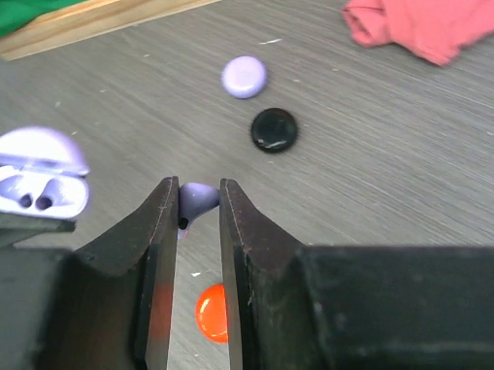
[request] Can the hand, opened 0.11 meters, get around the black puck seen at 273,127? (Y/N)
[reply] Y
[request] From the camera, how far is the charging case seen at 38,181 (meters)? Reply in plain English.
[reply] From the lens, the charging case seen at 38,181 is about 0.18 meters away.
